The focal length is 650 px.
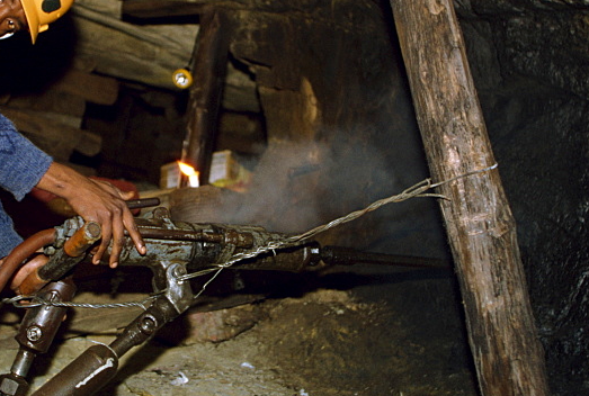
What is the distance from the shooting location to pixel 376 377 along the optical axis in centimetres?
347

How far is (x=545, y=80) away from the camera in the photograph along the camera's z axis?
138 inches

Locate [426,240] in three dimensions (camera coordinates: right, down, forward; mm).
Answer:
(744, 245, 3908)

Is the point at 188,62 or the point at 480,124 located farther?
the point at 188,62

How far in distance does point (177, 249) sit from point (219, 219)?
168 cm

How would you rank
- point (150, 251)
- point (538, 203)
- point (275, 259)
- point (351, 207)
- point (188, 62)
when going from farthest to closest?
1. point (188, 62)
2. point (351, 207)
3. point (538, 203)
4. point (275, 259)
5. point (150, 251)

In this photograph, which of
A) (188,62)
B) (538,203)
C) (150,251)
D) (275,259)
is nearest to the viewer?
(150,251)

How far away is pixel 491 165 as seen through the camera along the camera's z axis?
2466 millimetres

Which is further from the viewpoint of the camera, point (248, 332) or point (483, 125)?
point (248, 332)

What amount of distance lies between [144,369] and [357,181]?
190 cm

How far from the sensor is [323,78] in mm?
4754

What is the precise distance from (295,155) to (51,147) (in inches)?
79.9

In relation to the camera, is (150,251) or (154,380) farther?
(154,380)

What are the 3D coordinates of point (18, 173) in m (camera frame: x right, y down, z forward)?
(-0.93, -0.08, 2.07)

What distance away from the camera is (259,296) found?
3914mm

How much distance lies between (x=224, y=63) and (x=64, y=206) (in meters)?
1.85

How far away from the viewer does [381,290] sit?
401cm

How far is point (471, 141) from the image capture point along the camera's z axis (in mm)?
2496

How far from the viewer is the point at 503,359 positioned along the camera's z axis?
7.61 feet

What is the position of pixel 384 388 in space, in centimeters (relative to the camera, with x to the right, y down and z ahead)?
(44, 96, 337)

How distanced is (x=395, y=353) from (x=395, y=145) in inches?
51.2

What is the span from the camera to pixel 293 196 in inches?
179

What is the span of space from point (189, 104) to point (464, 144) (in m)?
2.70
